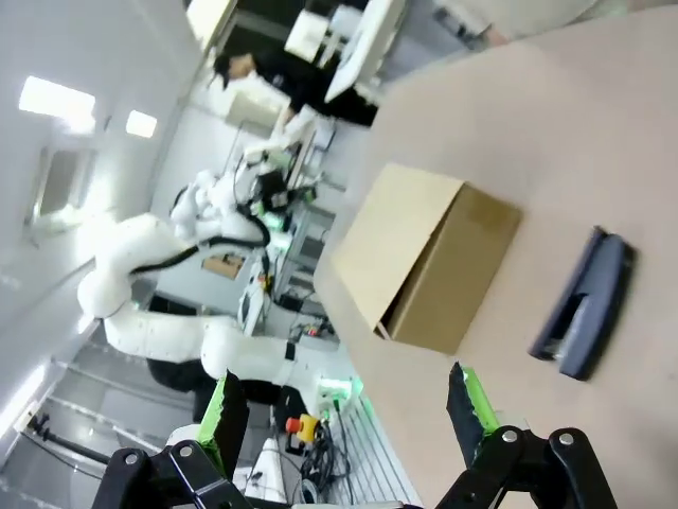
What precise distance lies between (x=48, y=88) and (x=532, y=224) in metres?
2.620

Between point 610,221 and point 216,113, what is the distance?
580.4 cm

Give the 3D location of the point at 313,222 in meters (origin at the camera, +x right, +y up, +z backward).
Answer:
(-0.158, 0.253, -2.372)

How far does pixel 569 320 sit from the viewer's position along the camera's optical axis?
0.913 ft

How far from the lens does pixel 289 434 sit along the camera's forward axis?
3.559 feet

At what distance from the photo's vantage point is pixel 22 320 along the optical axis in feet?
7.220

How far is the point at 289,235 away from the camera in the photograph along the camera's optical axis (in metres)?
2.323

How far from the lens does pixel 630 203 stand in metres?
0.259

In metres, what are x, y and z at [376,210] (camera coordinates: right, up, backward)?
(0.054, 0.075, -0.550)

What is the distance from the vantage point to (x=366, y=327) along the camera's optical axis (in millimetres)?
691

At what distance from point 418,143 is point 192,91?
5453mm

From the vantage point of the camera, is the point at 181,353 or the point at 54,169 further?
the point at 54,169

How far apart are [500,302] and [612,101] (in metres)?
0.246

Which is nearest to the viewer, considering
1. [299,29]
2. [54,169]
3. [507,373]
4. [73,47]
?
[507,373]

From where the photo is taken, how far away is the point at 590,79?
325 mm

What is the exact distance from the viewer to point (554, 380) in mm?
290

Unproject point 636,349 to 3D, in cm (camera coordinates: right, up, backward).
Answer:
(22.2, -6.4, -22.3)

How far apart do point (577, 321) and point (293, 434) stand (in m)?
0.995

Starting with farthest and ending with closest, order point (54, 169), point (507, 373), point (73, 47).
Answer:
point (54, 169), point (73, 47), point (507, 373)

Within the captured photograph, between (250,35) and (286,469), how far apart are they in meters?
5.957

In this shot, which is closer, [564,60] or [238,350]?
[564,60]

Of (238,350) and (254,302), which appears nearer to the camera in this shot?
(238,350)

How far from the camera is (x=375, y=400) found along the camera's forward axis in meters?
0.572
